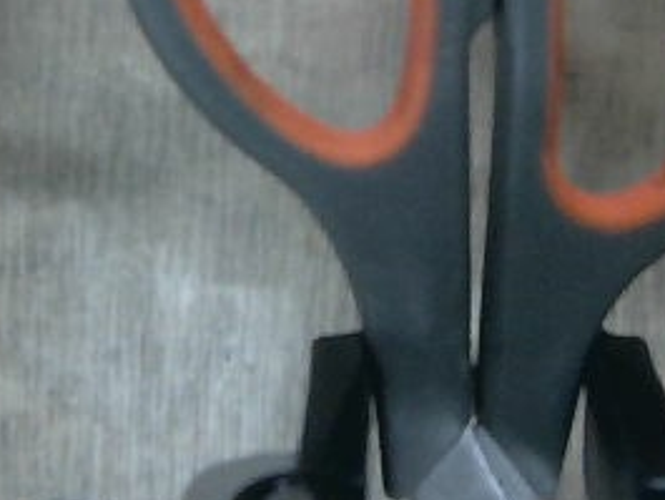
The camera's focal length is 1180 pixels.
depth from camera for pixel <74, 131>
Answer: Maybe 17.9 cm.
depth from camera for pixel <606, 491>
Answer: Maybe 14.1 cm.
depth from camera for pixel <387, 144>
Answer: Maybe 13.7 cm.
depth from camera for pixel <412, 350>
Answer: Maybe 14.4 cm.
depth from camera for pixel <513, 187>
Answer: Maybe 13.9 cm.
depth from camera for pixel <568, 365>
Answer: Maybe 14.5 cm.
